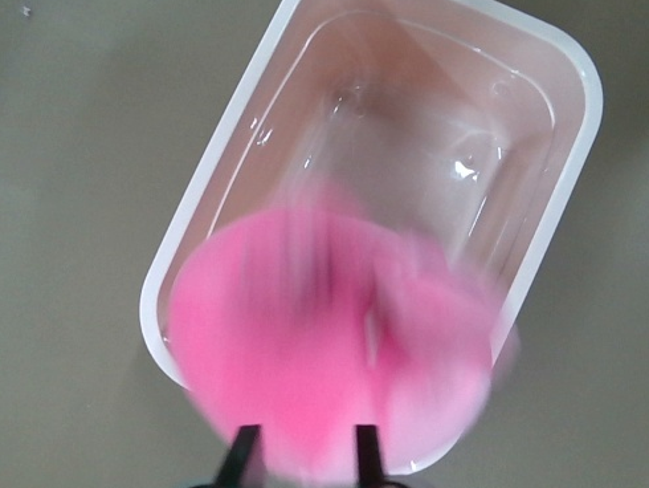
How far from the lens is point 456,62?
425mm

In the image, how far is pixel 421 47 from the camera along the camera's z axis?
0.43 meters

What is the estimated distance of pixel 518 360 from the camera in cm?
45.9

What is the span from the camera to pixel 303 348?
0.621 ft

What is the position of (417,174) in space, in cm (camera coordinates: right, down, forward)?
(8.8, -6.5, 48.3)

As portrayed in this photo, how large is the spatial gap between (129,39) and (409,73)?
11.04 inches

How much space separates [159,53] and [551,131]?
1.226 ft

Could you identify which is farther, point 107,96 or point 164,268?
point 107,96

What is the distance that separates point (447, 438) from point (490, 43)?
308mm

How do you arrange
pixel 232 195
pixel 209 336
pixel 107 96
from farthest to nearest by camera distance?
pixel 107 96
pixel 232 195
pixel 209 336

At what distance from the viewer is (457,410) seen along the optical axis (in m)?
0.18

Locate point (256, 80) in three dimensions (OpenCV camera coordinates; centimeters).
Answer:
(-4.6, -11.1, 35.6)

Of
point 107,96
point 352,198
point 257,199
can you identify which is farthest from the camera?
point 107,96

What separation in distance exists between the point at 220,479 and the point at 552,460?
0.42m

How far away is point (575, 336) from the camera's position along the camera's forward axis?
45.7 cm

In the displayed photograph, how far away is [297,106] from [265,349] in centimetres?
30.5

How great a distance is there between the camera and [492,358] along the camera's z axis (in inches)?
7.53

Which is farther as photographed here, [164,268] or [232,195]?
[232,195]

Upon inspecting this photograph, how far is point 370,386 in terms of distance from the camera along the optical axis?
18.7 centimetres

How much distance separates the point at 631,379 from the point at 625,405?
23 mm

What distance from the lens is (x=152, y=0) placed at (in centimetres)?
52.3

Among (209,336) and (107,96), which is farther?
(107,96)

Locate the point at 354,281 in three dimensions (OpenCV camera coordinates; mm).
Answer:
(11, 14, 194)
